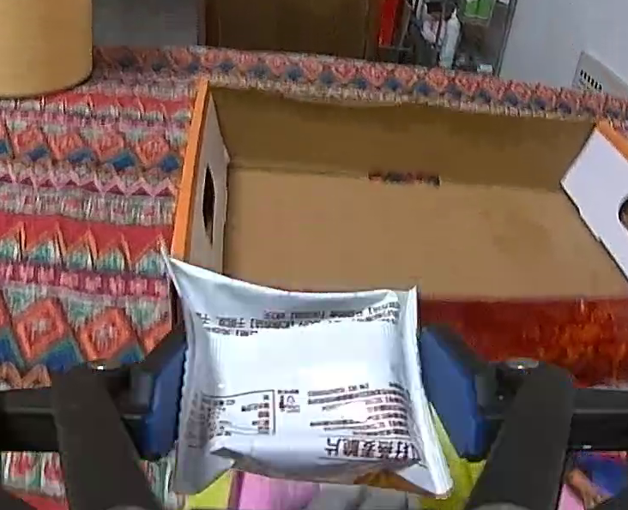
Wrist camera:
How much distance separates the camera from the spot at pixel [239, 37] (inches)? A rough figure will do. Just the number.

45

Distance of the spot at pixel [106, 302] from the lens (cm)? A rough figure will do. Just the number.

35

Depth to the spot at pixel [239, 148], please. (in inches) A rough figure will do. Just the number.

19

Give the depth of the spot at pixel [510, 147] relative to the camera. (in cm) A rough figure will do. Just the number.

50

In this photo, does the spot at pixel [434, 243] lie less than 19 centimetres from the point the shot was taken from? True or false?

false

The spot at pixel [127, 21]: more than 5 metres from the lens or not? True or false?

false

